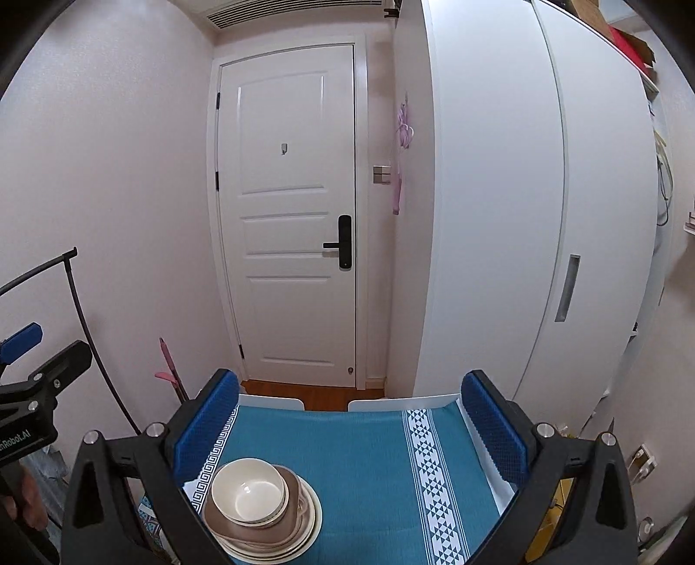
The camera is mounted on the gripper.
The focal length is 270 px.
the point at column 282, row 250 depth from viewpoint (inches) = 52.4
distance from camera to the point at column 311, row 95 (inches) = 40.8
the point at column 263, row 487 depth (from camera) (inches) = 12.7
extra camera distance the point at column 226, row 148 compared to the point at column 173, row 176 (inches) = 8.9
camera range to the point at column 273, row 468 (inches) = 12.2
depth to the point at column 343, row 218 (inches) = 49.3
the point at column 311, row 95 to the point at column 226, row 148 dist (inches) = 20.4
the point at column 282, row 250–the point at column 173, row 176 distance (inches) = 26.7
